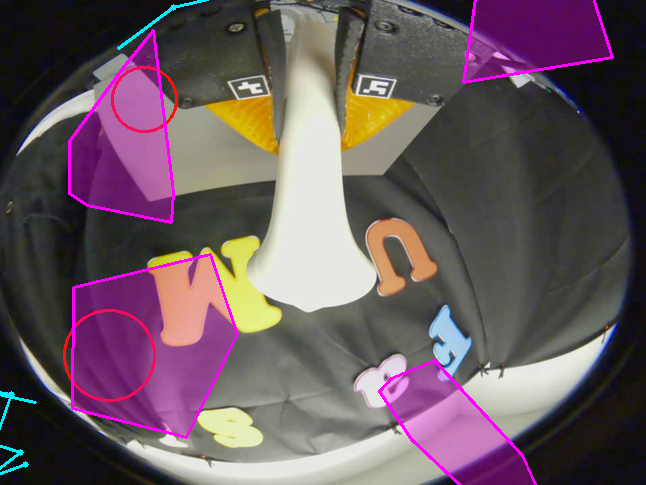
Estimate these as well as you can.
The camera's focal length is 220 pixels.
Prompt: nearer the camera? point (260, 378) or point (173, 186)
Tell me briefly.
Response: Going with point (173, 186).

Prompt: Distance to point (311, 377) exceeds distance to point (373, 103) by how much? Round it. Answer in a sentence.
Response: My estimate is 0.44 m.

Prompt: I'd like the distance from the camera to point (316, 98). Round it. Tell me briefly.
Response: 0.08 m.

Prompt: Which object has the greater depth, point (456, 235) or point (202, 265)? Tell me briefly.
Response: Looks like point (456, 235).

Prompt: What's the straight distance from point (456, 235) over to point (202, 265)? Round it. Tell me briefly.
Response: Around 1.01 m.

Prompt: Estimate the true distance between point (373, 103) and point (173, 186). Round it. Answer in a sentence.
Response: The distance is about 0.41 m.

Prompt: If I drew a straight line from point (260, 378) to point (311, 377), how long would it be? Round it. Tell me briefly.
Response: Roughly 0.15 m.

